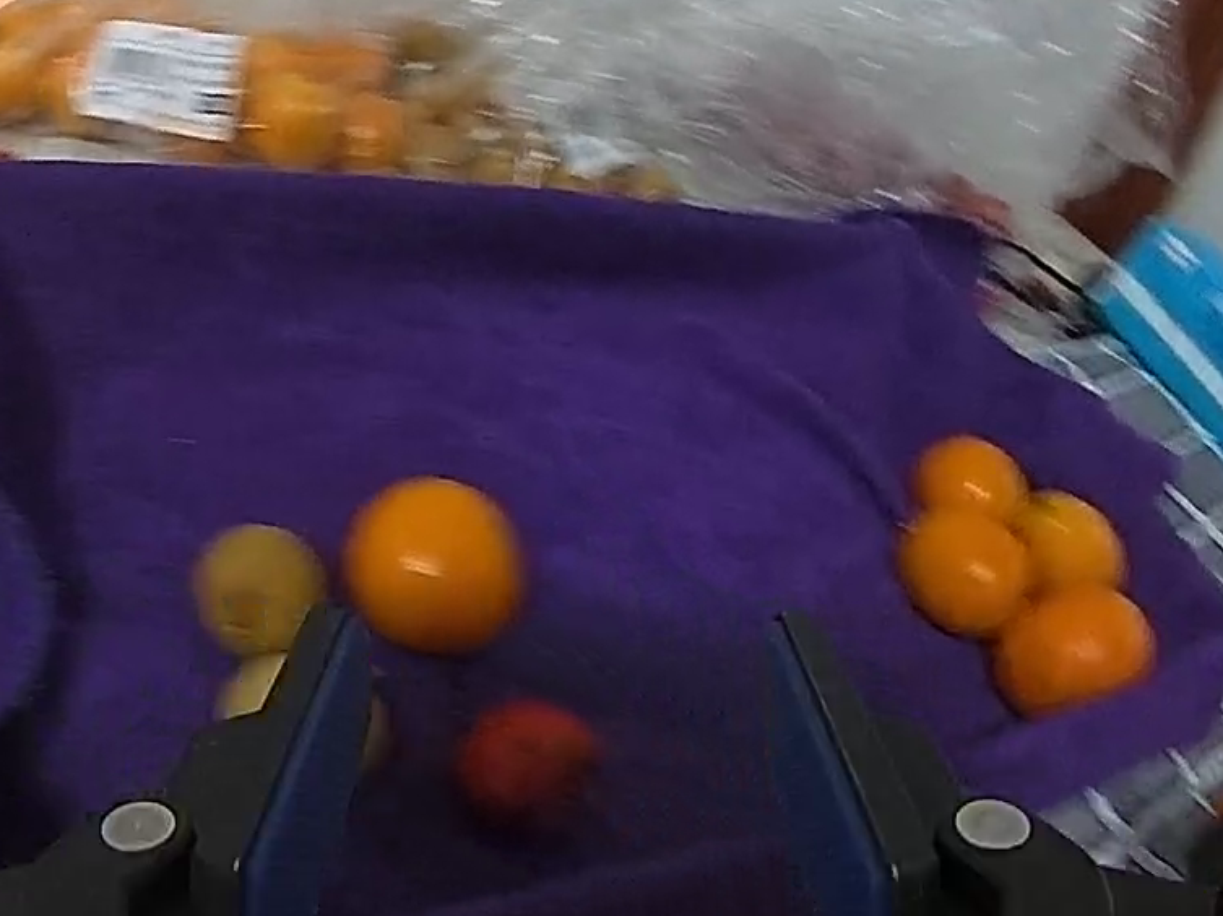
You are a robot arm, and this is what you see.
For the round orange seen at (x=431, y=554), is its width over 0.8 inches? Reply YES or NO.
YES.
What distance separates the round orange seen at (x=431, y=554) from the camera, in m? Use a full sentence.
The distance from the camera to the round orange seen at (x=431, y=554) is 0.18 meters.
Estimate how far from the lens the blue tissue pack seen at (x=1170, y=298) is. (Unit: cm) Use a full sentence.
The blue tissue pack seen at (x=1170, y=298) sits 41 centimeters from the camera.
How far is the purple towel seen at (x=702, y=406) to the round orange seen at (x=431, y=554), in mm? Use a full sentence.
Between the purple towel seen at (x=702, y=406) and the round orange seen at (x=431, y=554), the distance is 134 millimeters.
